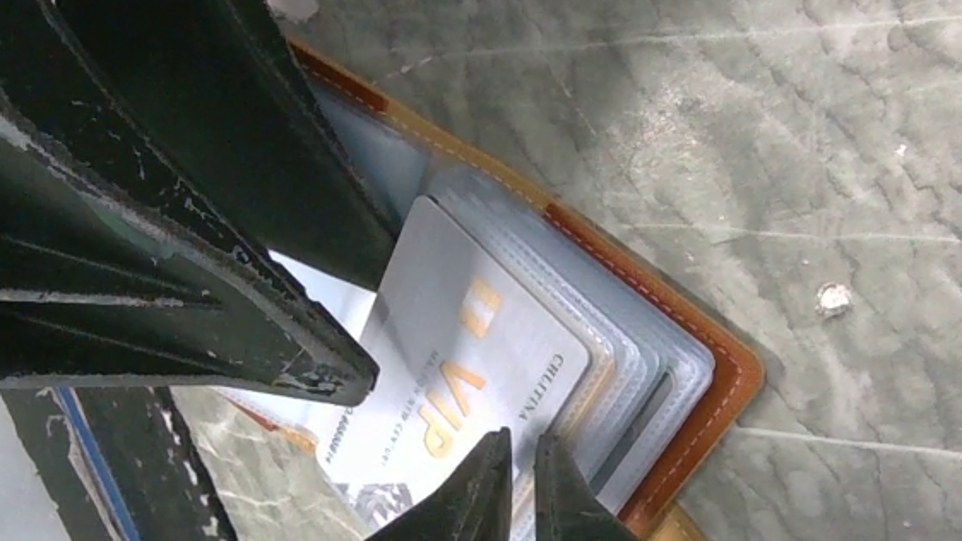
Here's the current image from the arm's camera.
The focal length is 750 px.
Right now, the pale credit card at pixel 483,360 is 2.0 cm from the gripper tips.
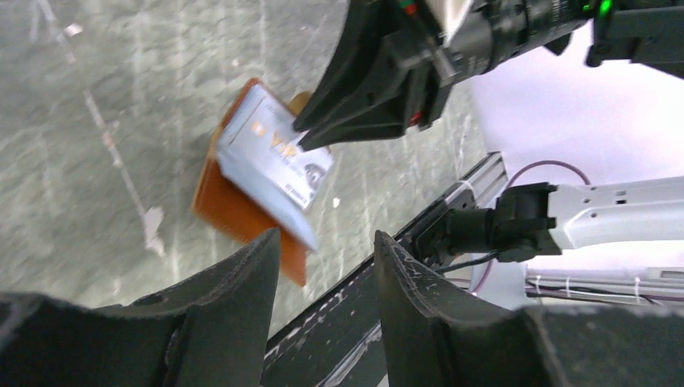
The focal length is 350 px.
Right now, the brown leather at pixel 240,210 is 12.8 cm from the gripper tips.
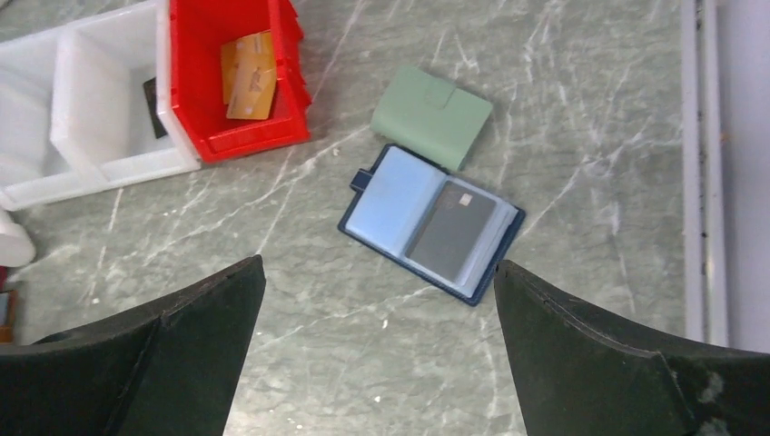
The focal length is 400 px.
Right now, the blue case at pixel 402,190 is 24.2 cm from the gripper tips.
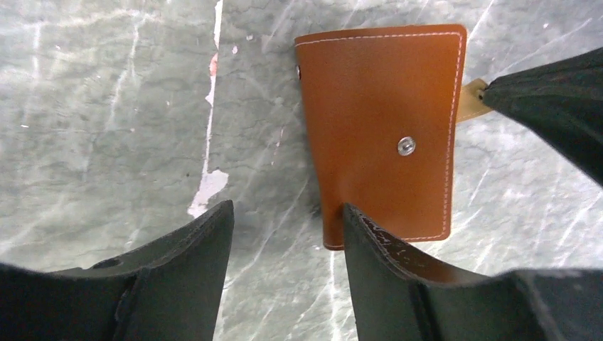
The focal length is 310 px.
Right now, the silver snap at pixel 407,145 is 6.5 cm from the gripper tips.
